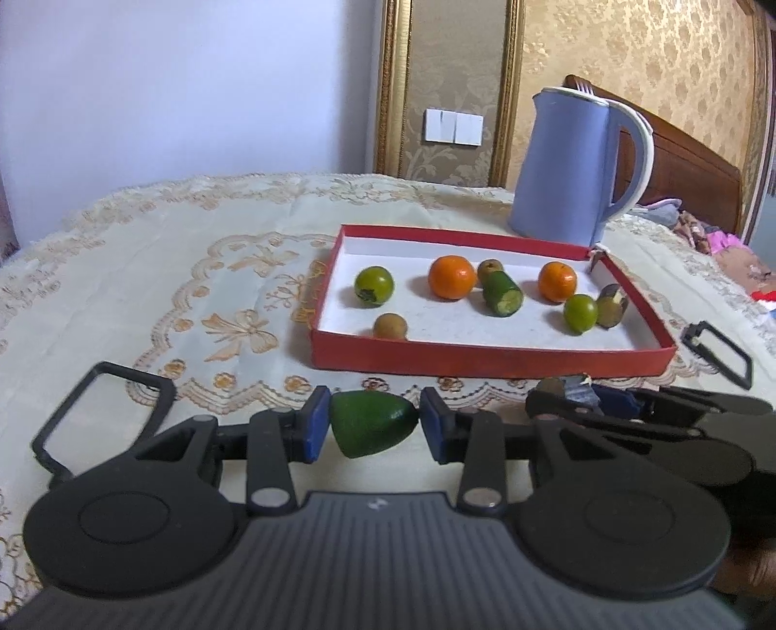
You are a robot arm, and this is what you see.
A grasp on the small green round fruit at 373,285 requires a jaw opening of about 0.034 metres.
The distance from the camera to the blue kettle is 0.433 metres.
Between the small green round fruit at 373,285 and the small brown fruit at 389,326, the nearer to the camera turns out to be the small brown fruit.
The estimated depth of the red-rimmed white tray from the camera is 0.236 metres.
